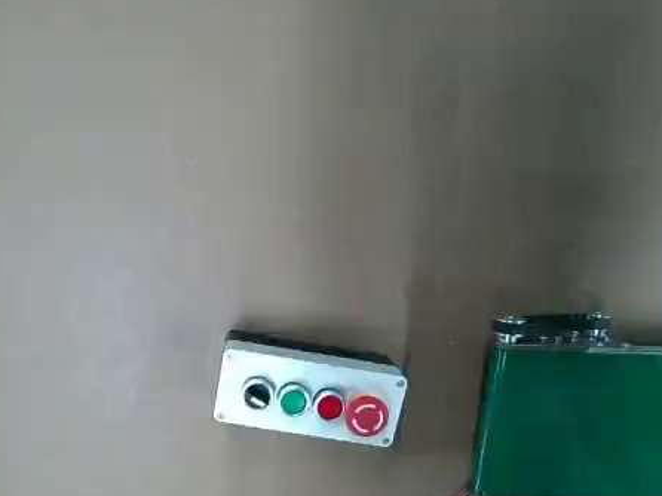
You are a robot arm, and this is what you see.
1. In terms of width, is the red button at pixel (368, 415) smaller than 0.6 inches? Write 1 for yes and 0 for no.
0
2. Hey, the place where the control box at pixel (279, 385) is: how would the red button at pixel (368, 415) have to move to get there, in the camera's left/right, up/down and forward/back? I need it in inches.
3.1 left, 1.0 up, 0.5 forward
